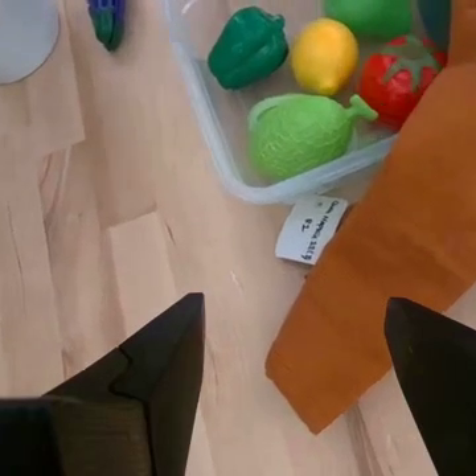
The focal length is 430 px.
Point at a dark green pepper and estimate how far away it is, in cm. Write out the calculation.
Pixel: (247, 48)
Edge pixels: (221, 34), (280, 67)
Span in pixels = √((280 − 221)² + (67 − 34)²) = 68 px
Physical span ≈ 4.4 cm
Distance from the camera = focal length × physical span / span in pixels = 430 × 4.4 / 68 = 27.8 cm
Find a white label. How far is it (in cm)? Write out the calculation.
Pixel: (310, 228)
Edge pixels: (293, 261), (326, 195)
Span in pixels = √((326 − 293)² + (261 − 195)²) = 74 px
Physical span ≈ 4.9 cm
Distance from the camera = focal length × physical span / span in pixels = 430 × 4.9 / 74 = 28.5 cm
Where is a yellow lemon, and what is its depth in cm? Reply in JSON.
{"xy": [327, 56], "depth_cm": 26.5}
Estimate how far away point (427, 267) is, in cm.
21.6
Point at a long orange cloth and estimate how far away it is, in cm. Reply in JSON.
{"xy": [467, 185], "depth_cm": 20.2}
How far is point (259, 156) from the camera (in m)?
0.27
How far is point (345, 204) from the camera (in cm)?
27.1
